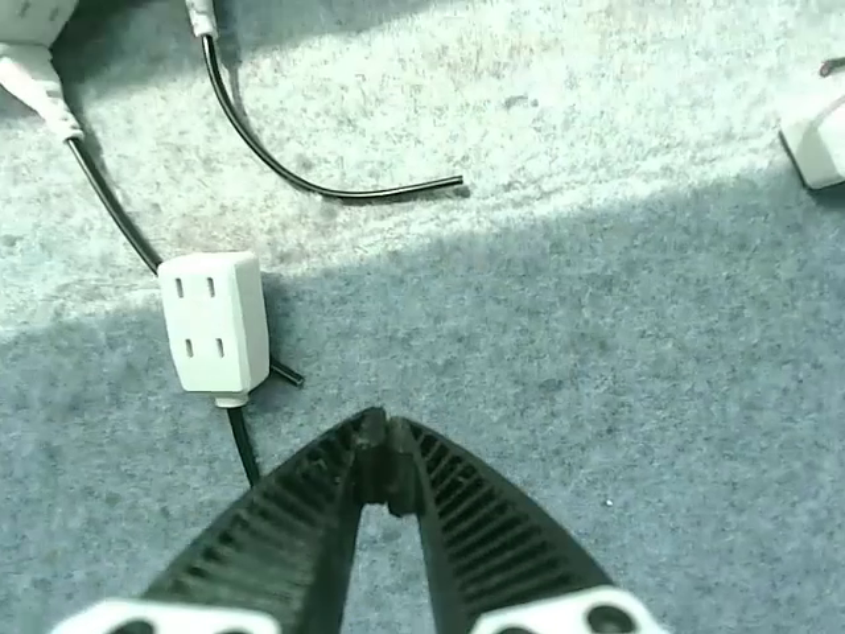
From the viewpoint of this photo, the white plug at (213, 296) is 21.3cm away.
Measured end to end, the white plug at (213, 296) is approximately 6.0cm.
